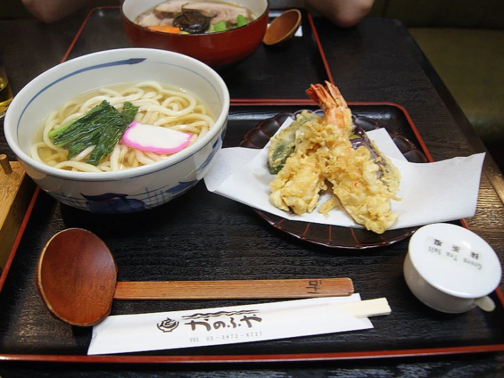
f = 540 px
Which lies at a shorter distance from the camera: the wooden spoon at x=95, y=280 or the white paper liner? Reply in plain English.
Should be the wooden spoon.

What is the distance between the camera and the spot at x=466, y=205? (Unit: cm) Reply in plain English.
Approximately 43.3 centimeters.

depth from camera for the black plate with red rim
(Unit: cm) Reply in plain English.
The black plate with red rim sits about 44.0 centimeters away.

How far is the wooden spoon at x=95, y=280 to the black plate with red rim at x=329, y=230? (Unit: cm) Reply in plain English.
18.6 centimeters

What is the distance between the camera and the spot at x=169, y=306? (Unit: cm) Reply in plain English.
It's 39.4 centimeters away.

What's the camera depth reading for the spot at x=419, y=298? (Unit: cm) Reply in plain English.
39.4 centimeters from the camera.

